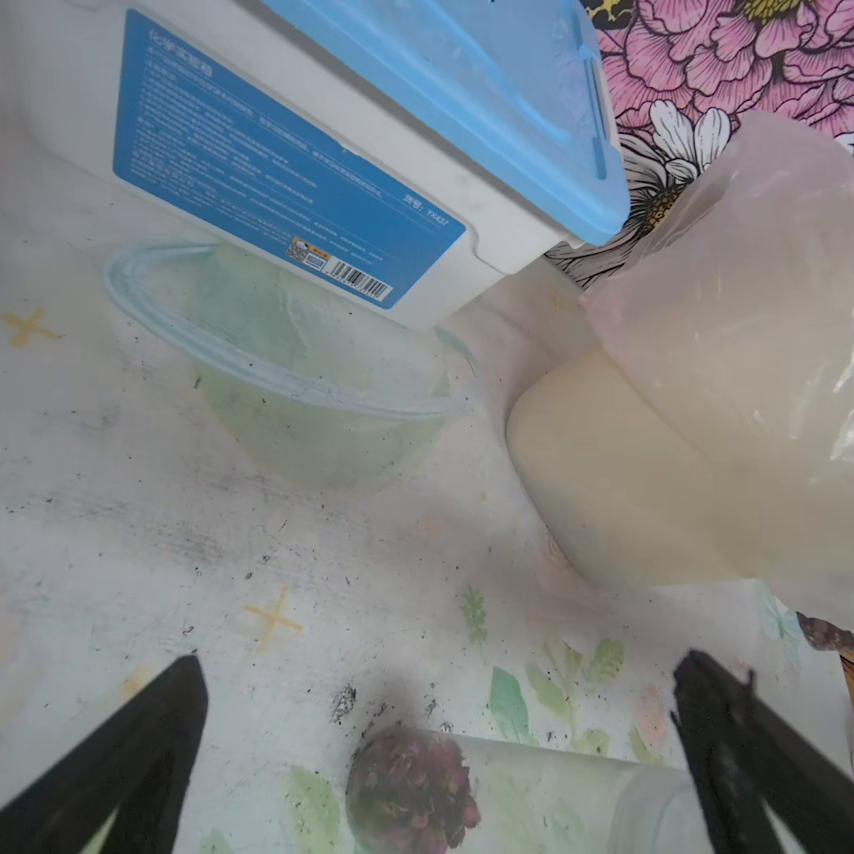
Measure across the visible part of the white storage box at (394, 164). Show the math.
True size ≈ 30.8 cm
Edges: (76, 164), (621, 164)
Apparent size = 621 − 76 = 545 px
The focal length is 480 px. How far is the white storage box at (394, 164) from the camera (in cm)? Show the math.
Depth = focal length × true size ÷ apparent size = 480 × 30.8 ÷ 545 = 27.1 cm
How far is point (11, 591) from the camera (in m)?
0.20
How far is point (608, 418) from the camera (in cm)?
33.2
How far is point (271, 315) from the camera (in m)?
0.32
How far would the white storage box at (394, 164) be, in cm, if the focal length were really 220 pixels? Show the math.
Depth = focal length × true size ÷ apparent size = 220 × 30.8 ÷ 545 = 12.4 cm
